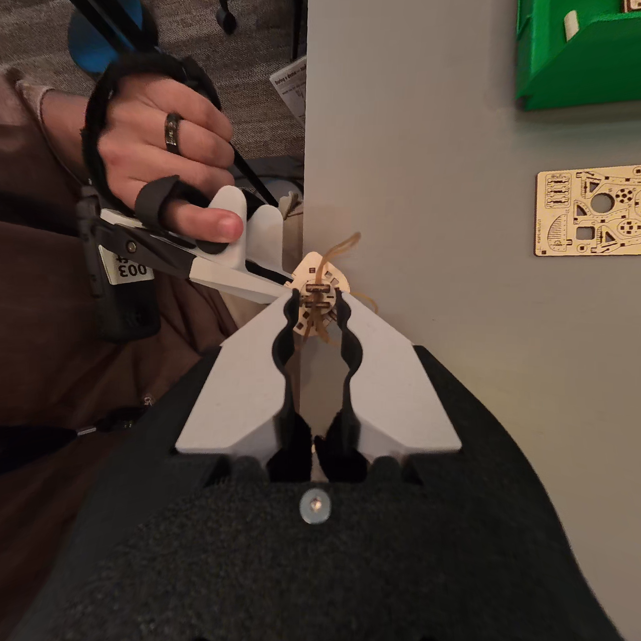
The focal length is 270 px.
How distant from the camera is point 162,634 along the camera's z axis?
1.44 inches

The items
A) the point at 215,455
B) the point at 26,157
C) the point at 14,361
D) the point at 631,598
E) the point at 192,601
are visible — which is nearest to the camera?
the point at 192,601

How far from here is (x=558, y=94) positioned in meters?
0.268

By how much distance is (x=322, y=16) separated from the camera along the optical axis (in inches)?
13.39

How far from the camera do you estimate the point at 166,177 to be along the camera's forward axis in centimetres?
15.1

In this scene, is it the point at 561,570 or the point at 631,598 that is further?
the point at 631,598

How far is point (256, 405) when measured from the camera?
7.3 cm

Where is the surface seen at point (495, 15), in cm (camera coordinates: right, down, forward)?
(19.6, -34.2, 30.2)

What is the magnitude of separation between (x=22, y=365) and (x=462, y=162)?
1.508ft

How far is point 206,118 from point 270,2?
1.412 meters

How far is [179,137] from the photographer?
0.521ft

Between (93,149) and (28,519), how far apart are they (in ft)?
0.949

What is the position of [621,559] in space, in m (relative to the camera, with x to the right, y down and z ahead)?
(0.305, 0.242, 0.273)

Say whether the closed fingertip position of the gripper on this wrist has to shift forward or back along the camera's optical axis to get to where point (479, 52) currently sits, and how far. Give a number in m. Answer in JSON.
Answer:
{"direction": "forward", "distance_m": 0.153}

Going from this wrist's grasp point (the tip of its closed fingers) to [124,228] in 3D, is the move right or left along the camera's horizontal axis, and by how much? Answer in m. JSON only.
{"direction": "left", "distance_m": 0.114}

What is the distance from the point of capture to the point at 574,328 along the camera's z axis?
0.932 feet

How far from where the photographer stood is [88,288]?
261 millimetres

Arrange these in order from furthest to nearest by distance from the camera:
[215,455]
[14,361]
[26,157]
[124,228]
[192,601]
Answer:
[26,157] > [14,361] > [124,228] > [215,455] > [192,601]

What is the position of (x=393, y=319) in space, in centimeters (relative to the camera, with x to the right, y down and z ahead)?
(8.6, -0.1, 32.0)

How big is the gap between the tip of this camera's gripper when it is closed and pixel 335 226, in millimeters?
209

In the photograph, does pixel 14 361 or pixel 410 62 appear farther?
pixel 410 62

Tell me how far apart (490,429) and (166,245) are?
0.173 m

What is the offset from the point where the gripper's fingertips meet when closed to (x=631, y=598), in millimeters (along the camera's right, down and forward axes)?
(314, 294, 118)

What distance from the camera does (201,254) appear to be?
163 mm

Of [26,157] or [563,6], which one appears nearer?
[26,157]

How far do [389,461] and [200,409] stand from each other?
5.0 centimetres

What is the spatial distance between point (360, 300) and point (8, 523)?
0.361 metres
